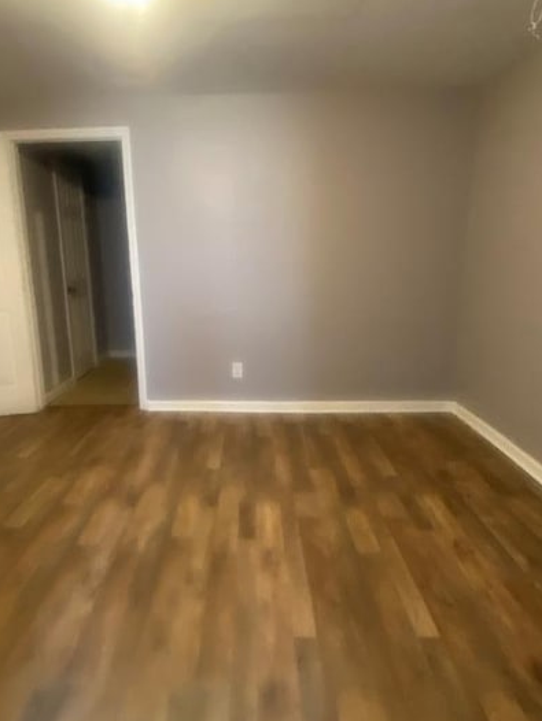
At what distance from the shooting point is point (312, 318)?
3.84 metres

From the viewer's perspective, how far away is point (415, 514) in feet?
8.44

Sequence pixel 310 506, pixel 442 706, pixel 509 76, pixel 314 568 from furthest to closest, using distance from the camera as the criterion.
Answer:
pixel 509 76, pixel 310 506, pixel 314 568, pixel 442 706

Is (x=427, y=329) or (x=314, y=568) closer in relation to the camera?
(x=314, y=568)

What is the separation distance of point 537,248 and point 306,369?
175 centimetres

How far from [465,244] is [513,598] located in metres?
2.58

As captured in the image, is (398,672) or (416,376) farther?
(416,376)

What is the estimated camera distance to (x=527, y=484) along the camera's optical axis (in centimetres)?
290

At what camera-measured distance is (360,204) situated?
369cm

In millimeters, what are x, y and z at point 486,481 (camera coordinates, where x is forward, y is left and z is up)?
(2930, -1227, -695)

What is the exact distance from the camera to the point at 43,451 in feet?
10.7

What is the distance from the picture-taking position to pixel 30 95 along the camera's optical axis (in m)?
3.43

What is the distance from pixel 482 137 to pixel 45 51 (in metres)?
2.90

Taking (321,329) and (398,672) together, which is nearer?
(398,672)

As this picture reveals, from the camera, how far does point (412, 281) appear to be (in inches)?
151

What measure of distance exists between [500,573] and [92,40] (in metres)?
3.22

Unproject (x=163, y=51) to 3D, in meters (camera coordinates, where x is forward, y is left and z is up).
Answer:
(2.69, 0.61, 1.74)

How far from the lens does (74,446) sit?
334 cm

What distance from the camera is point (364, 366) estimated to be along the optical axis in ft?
13.0

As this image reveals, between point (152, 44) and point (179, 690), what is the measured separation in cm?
296

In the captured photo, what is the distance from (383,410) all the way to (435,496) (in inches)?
52.1

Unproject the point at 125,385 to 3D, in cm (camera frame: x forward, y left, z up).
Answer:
(481, 147, -25)

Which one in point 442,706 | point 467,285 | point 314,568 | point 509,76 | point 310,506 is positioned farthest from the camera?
point 467,285
